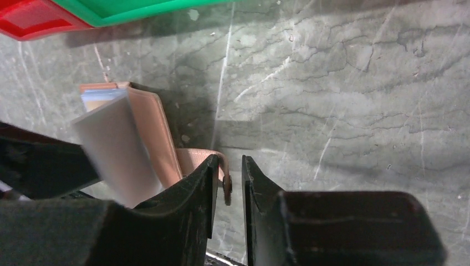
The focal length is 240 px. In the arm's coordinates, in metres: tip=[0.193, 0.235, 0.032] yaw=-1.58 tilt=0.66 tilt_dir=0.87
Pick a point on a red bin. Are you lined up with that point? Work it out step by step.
Red bin: pixel (33, 19)
Spot straight below the gripper: (249, 145)
Offset right in the image ≈ -0.152 m
Offset up in the image ≈ 0.080 m
Image right, in the arm's axes = (cos(yaw), sin(yaw)) = (cos(-1.58), sin(-1.58)) = (-0.009, -1.000)
Image up, in the arm's axes = (-sin(yaw), cos(yaw)) = (1.000, -0.009)
Move = offset right * image right + offset up * image up = -0.152 * (-0.009, -1.000) + 0.080 * (1.000, -0.009) = (0.081, 0.151) m
Target = tip + move = (0.193, 0.235) + (0.081, 0.151) = (0.274, 0.386) m
Length of the move = sqrt(0.081^2 + 0.151^2) = 0.171 m
Lined up (within 0.02 m)? 0.171 >= 0.02, so no
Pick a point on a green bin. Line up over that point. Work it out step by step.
Green bin: pixel (103, 13)
Spot straight below the gripper: (249, 145)
Offset right in the image ≈ -0.072 m
Offset up in the image ≈ 0.082 m
Image right, in the arm's axes = (cos(yaw), sin(yaw)) = (cos(-1.58), sin(-1.58)) = (-0.009, -1.000)
Image up, in the arm's axes = (-sin(yaw), cos(yaw)) = (1.000, -0.009)
Move = offset right * image right + offset up * image up = -0.072 * (-0.009, -1.000) + 0.082 * (1.000, -0.009) = (0.083, 0.071) m
Target = tip + move = (0.193, 0.235) + (0.083, 0.071) = (0.276, 0.306) m
Length of the move = sqrt(0.083^2 + 0.071^2) = 0.109 m
Lined up before moving (within 0.02 m)? 0.109 >= 0.02, so no
